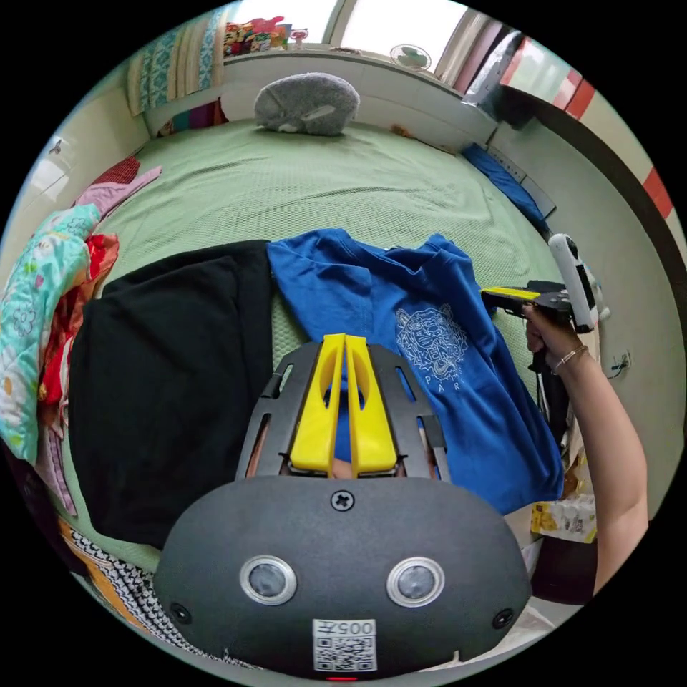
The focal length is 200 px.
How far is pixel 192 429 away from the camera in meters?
0.174

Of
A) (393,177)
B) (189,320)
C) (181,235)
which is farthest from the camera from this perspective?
(393,177)

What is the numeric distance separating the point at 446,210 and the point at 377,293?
0.503 meters

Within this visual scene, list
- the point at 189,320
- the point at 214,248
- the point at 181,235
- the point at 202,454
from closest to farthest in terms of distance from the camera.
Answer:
the point at 202,454, the point at 189,320, the point at 214,248, the point at 181,235

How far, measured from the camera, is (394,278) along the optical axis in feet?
1.091

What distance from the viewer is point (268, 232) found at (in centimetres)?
34.2

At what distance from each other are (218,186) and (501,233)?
3.239 feet

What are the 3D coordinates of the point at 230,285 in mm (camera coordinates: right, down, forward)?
(-151, -83, 232)

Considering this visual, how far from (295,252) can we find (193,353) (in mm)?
219

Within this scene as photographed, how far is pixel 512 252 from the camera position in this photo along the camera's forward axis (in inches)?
20.87

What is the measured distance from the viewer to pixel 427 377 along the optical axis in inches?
11.79

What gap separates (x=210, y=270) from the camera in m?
0.228

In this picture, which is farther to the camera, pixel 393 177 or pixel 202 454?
pixel 393 177

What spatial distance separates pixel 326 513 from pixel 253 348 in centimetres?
21.4

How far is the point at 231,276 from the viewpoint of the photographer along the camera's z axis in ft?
0.778

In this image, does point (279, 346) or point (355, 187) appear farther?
point (355, 187)

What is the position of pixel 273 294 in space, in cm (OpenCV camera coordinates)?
(-11.1, -8.4, 29.3)

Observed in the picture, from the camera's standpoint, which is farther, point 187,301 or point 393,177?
point 393,177

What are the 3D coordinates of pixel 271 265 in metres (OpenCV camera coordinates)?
(-0.112, -0.126, 0.276)

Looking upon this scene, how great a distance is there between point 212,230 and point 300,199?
0.700 feet

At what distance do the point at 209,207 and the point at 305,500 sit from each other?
0.595 metres

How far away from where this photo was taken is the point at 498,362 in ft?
1.052

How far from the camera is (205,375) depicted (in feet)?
0.635
